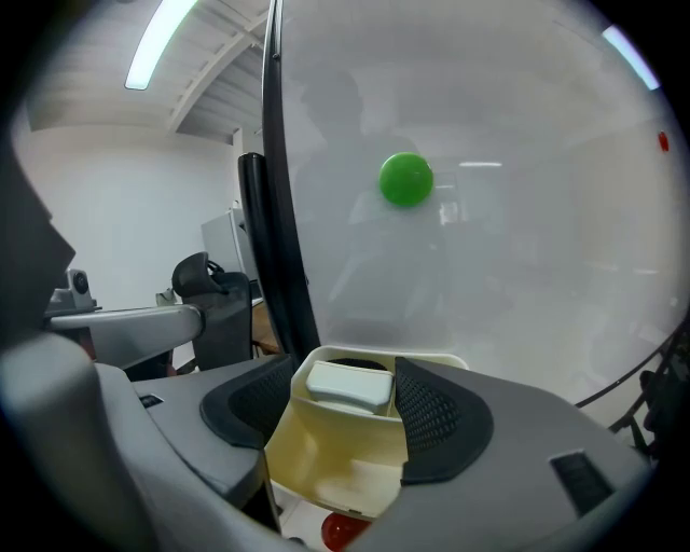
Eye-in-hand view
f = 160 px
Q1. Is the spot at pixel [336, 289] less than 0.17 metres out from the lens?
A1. yes

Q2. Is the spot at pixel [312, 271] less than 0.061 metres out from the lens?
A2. no

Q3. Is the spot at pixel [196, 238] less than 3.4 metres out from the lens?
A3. yes

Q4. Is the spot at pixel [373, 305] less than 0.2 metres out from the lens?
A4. yes

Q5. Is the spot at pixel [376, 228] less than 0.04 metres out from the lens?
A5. no

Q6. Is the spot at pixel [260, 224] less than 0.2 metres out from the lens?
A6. yes

